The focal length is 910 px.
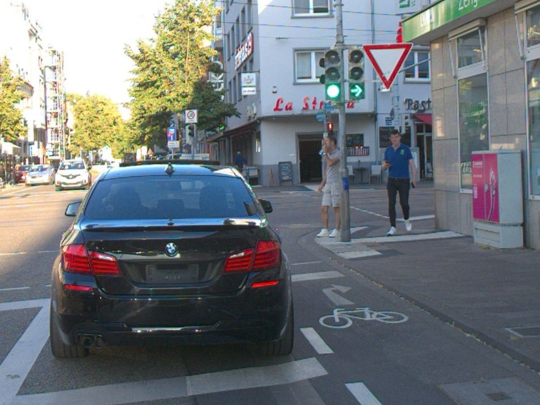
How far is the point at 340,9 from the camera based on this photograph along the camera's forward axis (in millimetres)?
44694

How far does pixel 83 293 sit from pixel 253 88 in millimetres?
38992

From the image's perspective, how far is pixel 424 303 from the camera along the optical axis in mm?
9163

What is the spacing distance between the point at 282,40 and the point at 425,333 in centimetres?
3763

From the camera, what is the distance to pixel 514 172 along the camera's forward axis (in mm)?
12957

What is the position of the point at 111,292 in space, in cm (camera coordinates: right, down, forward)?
(-106, 57, 602)

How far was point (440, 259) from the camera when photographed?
1219 cm

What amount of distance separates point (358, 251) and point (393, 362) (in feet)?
23.1

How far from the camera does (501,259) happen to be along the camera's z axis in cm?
1198

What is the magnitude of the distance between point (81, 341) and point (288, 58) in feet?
128

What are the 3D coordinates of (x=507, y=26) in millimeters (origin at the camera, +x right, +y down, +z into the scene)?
(3429, -2447, 13488)

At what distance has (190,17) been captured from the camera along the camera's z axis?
47.7m

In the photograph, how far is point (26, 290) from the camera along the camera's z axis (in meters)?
10.6

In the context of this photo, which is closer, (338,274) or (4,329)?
(4,329)

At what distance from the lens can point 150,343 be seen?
612cm

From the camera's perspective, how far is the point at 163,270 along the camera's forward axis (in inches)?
241

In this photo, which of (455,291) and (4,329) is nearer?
(4,329)

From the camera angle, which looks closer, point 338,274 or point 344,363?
point 344,363

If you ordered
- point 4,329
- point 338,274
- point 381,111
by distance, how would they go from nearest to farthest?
point 4,329
point 338,274
point 381,111

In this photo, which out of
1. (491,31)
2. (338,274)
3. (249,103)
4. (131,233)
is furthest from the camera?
(249,103)

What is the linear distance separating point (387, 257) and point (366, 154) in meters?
32.5

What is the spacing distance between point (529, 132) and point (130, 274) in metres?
8.43

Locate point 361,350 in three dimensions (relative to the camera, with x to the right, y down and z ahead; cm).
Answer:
(71, 111, 730)
